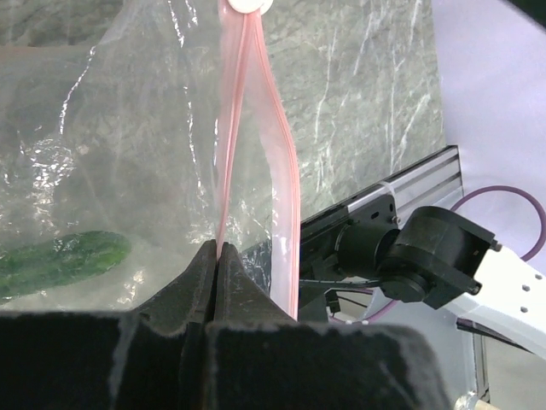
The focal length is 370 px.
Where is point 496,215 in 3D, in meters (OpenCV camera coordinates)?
(0.344, 0.017, 0.602)

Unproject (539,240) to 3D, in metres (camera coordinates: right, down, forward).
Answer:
(0.382, 0.051, 0.566)

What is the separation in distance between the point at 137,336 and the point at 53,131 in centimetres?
26.8

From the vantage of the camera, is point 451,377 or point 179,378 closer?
point 179,378

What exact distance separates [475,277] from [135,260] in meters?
0.29

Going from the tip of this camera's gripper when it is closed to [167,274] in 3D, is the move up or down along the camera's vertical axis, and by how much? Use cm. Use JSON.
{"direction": "down", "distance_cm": 4.3}

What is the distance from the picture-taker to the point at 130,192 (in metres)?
0.29

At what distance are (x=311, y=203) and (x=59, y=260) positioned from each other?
264 mm

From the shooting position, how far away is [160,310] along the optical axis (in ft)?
0.26

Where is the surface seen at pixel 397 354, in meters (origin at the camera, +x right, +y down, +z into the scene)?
(0.011, 0.013, 0.033)

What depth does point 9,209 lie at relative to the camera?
0.24 metres

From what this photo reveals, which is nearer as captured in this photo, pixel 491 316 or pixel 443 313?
pixel 491 316

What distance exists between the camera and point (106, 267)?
0.28 metres

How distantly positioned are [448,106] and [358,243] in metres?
0.31

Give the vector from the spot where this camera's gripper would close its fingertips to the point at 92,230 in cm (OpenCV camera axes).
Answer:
(-12.0, 0.1, 12.6)

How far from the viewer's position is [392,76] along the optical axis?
498mm

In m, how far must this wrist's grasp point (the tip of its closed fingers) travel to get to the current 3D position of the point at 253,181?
0.21

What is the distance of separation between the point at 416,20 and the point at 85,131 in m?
0.47

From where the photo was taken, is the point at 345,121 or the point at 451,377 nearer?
the point at 345,121

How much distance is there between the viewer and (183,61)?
12.26 inches

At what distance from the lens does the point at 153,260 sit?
0.31 meters

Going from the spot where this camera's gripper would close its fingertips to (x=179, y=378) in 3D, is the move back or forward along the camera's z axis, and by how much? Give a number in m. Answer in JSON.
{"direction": "back", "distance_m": 0.097}

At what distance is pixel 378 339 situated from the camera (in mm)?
34

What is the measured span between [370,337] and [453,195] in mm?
649

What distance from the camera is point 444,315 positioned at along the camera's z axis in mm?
642

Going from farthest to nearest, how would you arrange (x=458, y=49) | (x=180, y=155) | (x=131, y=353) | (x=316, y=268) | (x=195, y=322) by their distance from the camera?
1. (x=458, y=49)
2. (x=316, y=268)
3. (x=180, y=155)
4. (x=195, y=322)
5. (x=131, y=353)

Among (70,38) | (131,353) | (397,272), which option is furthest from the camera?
(397,272)
